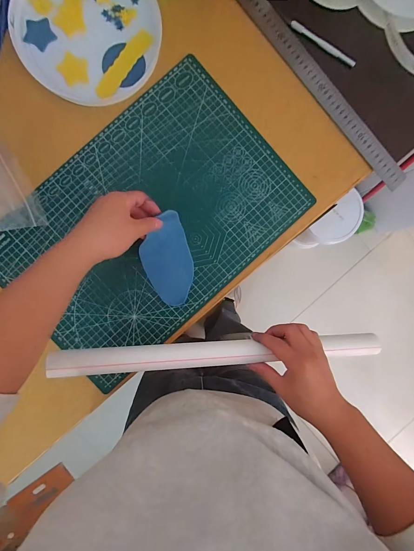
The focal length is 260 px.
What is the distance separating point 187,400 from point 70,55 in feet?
1.743

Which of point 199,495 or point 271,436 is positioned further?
point 271,436

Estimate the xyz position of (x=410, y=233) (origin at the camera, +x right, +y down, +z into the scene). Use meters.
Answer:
(1.015, -0.208, 1.315)

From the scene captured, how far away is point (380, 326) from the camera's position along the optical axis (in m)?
1.375

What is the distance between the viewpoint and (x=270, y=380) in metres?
0.343

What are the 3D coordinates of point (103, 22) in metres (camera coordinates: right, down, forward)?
(-0.153, -0.372, 0.387)

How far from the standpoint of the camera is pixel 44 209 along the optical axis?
15.37 inches

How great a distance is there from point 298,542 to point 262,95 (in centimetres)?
52.4

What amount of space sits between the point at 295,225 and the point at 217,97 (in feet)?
0.751

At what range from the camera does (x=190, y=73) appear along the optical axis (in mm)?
397

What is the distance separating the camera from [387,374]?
1.396 m

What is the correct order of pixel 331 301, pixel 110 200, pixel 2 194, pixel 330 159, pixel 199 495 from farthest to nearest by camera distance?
pixel 331 301, pixel 330 159, pixel 2 194, pixel 110 200, pixel 199 495

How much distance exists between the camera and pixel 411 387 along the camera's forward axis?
139.3 centimetres

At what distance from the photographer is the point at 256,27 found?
402 millimetres

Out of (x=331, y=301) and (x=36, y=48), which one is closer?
(x=36, y=48)

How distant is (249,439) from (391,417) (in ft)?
5.077

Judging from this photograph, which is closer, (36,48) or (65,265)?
(65,265)

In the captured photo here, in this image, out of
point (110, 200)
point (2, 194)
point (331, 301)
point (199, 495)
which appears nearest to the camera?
point (199, 495)

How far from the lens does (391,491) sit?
26.2 centimetres

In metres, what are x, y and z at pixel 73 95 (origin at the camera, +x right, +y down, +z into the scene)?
(-0.198, -0.268, 0.391)

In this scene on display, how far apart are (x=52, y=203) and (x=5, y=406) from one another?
28.2cm

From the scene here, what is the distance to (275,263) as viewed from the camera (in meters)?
1.434

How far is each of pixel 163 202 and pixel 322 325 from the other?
1219 mm
